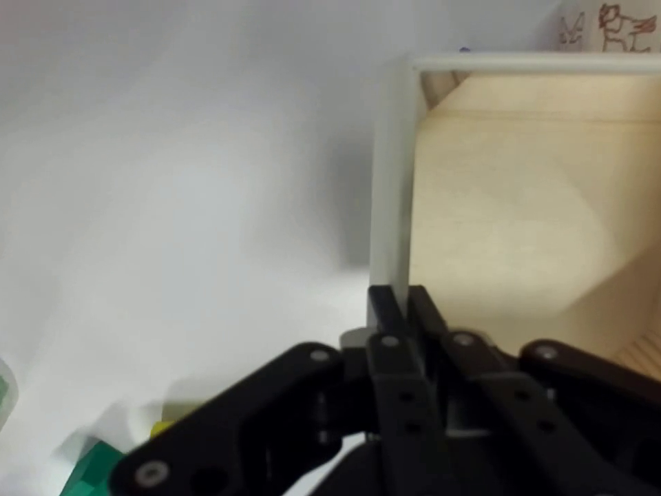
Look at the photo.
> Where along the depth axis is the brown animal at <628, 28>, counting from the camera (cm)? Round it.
about 20 cm
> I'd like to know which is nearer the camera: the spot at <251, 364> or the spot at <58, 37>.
the spot at <58, 37>
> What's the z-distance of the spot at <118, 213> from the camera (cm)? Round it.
about 25 cm
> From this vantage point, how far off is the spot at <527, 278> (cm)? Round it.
about 23 cm
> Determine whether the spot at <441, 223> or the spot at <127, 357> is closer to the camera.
the spot at <441, 223>
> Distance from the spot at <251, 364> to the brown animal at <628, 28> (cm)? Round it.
about 24 cm
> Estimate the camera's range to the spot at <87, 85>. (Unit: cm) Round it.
about 22 cm
